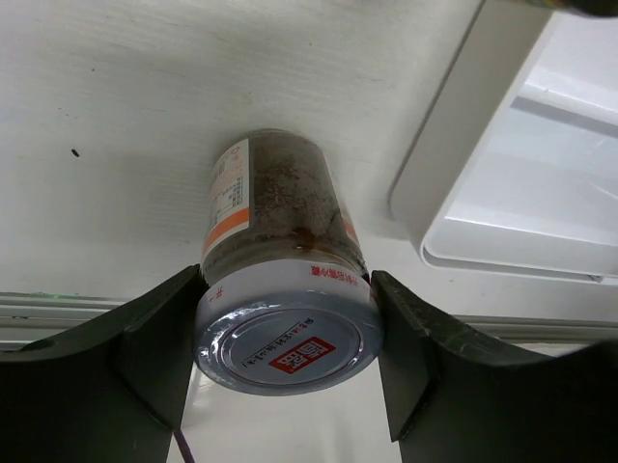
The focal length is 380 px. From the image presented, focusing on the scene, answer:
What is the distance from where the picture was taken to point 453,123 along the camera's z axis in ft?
0.541

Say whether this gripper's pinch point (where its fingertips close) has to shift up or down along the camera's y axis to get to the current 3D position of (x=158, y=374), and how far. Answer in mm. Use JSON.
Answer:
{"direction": "down", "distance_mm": 21}

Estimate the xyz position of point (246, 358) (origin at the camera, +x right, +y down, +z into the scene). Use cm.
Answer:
(-1.7, 3.8, 11.7)

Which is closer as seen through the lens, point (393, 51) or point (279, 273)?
point (279, 273)

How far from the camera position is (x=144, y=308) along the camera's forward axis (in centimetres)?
10.1

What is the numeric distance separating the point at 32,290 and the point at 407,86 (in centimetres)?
22.4

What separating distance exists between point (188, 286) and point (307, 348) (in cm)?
4.4

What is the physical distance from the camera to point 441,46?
0.538ft

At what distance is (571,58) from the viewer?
0.173 meters

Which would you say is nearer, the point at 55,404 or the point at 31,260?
the point at 55,404

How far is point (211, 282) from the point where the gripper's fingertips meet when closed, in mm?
40

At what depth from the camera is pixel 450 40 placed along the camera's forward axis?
0.534ft

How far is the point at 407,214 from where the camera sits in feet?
0.630

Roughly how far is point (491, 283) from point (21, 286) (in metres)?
0.305

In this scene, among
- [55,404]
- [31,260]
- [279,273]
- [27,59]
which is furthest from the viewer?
[31,260]

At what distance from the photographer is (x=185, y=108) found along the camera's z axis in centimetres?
16.1

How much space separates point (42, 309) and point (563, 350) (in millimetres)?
441

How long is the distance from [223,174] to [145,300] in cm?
6.9

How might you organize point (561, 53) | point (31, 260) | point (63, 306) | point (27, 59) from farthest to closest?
point (63, 306), point (31, 260), point (561, 53), point (27, 59)

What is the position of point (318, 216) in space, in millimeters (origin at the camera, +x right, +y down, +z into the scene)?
(6, -6, 131)

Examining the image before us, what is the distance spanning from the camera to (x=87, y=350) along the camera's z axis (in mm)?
70

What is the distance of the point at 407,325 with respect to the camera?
0.094m

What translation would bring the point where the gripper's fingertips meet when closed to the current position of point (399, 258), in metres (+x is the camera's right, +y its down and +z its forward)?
(0.069, -0.002, 0.096)

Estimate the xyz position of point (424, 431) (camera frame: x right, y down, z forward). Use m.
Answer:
(0.027, 0.043, 0.082)

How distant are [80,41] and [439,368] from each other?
16.0 cm

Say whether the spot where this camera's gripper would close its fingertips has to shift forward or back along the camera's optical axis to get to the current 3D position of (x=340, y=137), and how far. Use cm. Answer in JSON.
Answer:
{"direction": "forward", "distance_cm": 3.4}

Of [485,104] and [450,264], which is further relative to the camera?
[450,264]
